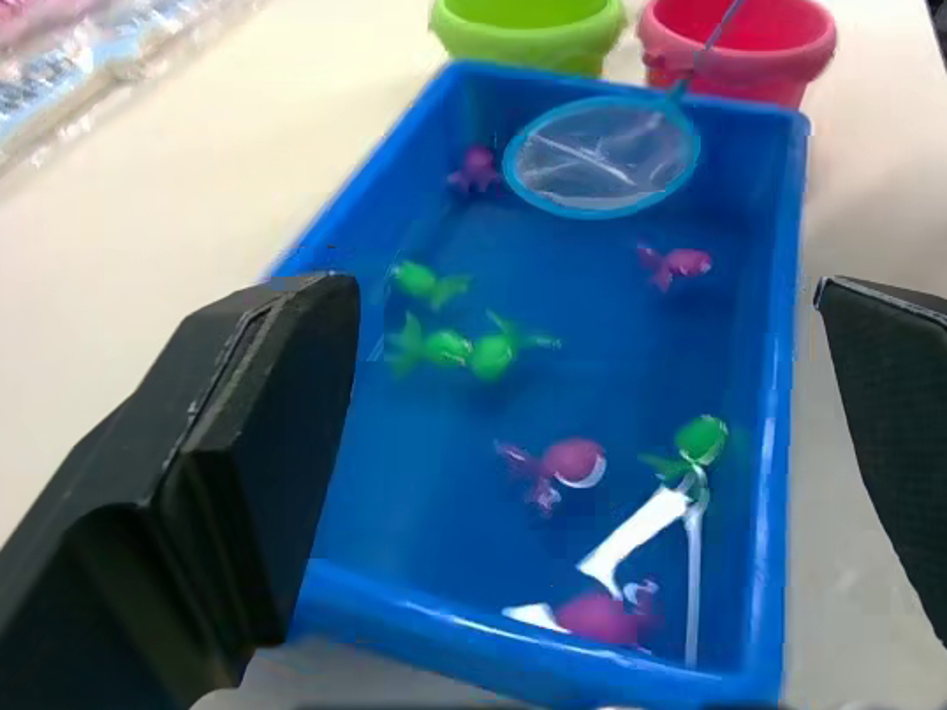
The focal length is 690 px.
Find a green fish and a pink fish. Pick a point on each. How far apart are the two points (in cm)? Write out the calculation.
Green fish: at (418, 281), depth ≈ 32.2 cm
Pink fish: at (683, 261), depth ≈ 32.1 cm
Difference across the image ≈ 12.4 cm
Depth difference = 32.2 − 32.1 = 0.1 cm
Total distance = √(difference across the image² + depth difference²) = √(12.4² + 0.1²) = 12.4 cm
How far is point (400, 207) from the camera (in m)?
0.323
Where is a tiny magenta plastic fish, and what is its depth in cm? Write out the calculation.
Position in the image: (476, 175)
Opposite edges: (464, 193), (491, 155)
Size in the image = √((491 − 464)² + (193 − 155)²) = 47 px
Physical size ≈ 2.6 cm
Depth = focal length × physical size ÷ size in the image = 690 × 2.6 ÷ 47 = 38.2 cm
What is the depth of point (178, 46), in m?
0.532
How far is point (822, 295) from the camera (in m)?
0.101
